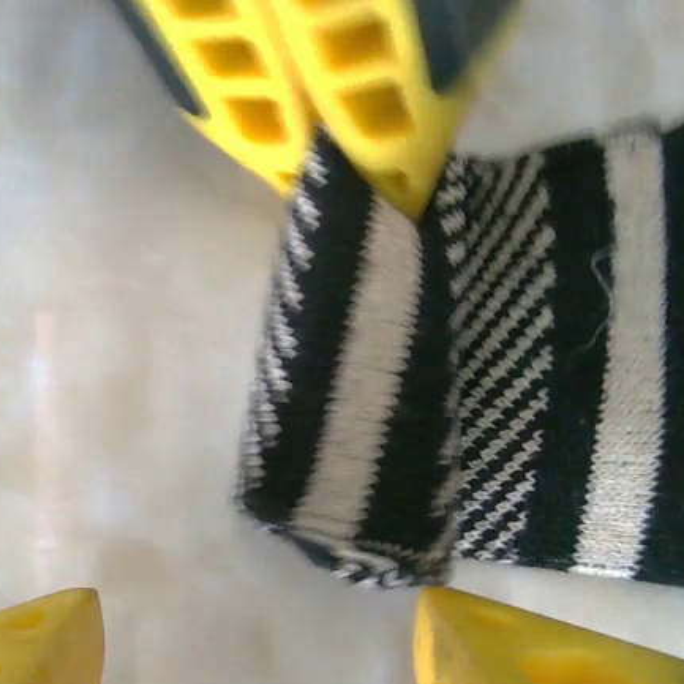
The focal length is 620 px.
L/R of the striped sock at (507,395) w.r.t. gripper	Right
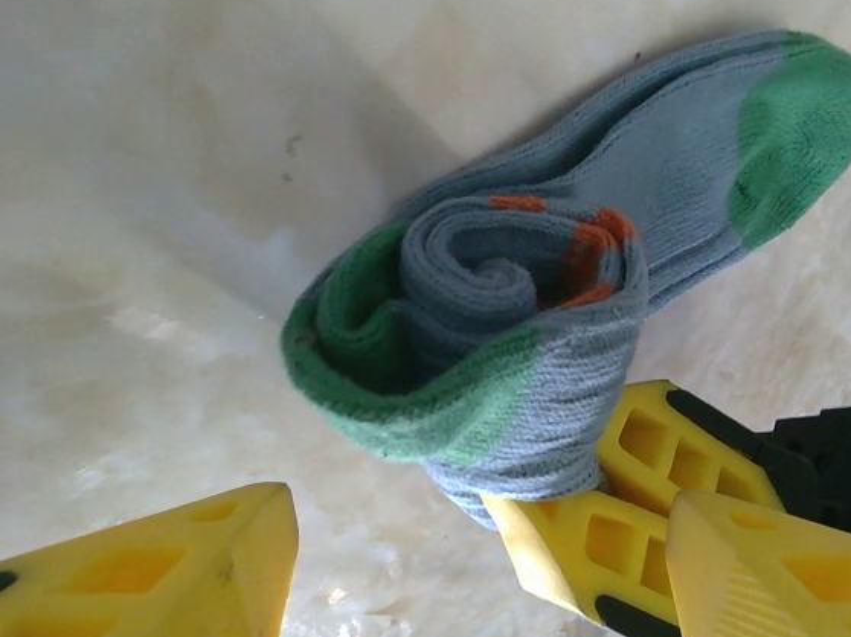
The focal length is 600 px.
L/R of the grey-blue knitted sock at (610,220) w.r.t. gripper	Right
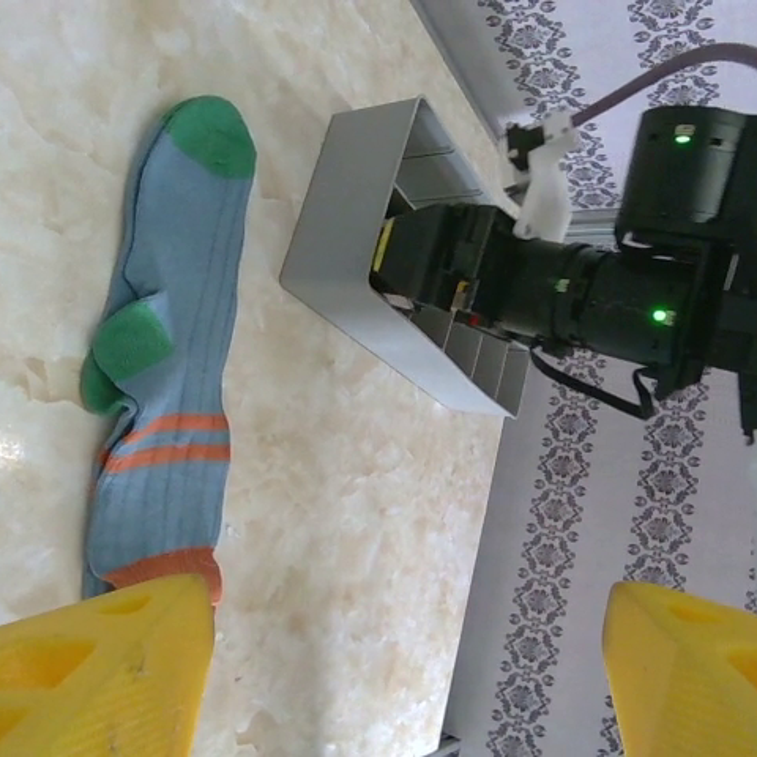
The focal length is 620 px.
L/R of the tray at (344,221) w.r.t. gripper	Left
